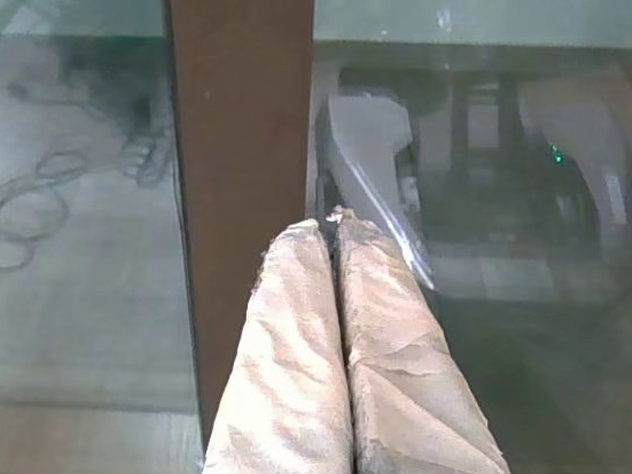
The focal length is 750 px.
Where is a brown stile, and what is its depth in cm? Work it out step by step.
Position in the image: (239, 93)
Edges: (176, 151), (307, 151)
Apparent span = 307 - 176 = 131 px
Actual span ~ 8.6 cm
Distance from the camera = focal length * actual span / apparent span = 750 * 8.6 / 131 = 49.2 cm
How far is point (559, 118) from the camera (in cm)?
51.8
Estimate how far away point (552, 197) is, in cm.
56.6
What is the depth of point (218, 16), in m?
0.426
